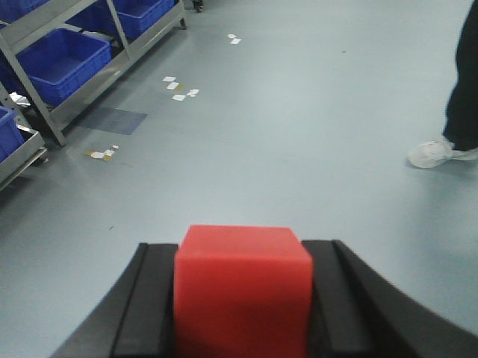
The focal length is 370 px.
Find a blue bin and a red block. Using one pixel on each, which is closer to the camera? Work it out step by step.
Blue bin: pixel (58, 63), depth ~ 210.6 cm
Red block: pixel (243, 279), depth ~ 8.7 cm
Compare the depths: 8.7 < 210.6
Answer: red block
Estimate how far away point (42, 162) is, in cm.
177.5
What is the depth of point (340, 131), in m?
1.621
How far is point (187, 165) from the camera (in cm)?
160.9
